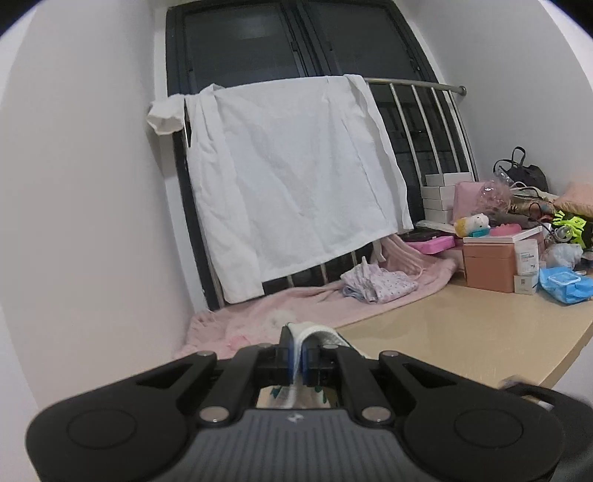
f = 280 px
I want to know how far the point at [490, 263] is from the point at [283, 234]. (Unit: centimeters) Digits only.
66.9
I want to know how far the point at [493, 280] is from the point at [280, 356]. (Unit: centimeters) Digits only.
74.9
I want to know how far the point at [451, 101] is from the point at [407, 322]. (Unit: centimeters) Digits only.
124.3
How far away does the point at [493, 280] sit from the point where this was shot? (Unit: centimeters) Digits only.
61.0
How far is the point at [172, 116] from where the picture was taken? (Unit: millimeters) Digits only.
795
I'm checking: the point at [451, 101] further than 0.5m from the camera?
yes
